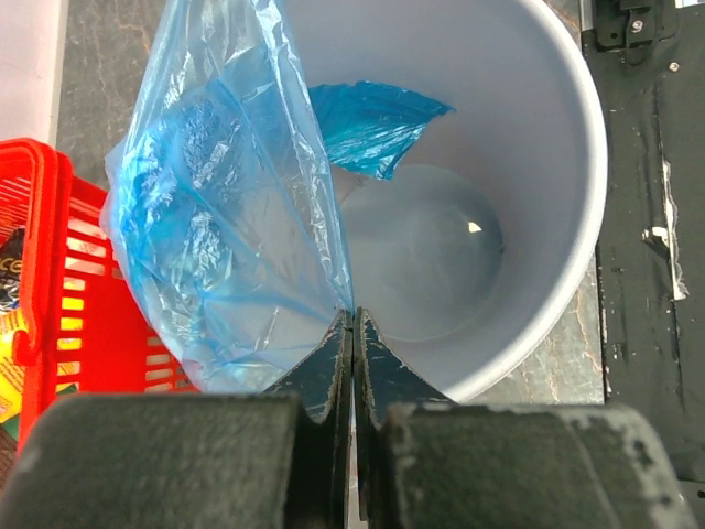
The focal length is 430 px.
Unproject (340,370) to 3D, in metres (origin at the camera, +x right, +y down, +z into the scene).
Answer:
(-0.004, 0.023, 0.095)

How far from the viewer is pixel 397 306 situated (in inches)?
18.32

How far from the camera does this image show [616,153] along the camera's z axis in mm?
424

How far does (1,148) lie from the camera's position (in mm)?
314

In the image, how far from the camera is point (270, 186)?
7.95 inches

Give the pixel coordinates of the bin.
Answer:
[551, 220]

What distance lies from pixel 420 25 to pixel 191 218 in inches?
6.82

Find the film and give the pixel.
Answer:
(231, 209)

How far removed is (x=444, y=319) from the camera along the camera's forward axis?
0.45 m

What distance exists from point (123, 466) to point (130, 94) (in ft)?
2.28

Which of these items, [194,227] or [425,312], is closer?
[194,227]

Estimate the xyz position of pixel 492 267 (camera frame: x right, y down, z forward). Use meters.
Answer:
(0.138, 0.002, 0.444)

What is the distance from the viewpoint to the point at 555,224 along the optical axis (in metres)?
0.21

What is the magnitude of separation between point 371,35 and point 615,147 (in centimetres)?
29.1

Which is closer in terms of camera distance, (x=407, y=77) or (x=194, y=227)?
(x=194, y=227)

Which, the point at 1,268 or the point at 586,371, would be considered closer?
the point at 586,371

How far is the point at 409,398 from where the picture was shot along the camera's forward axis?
81 mm

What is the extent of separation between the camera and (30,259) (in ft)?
0.96

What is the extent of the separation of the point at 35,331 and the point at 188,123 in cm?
19.0
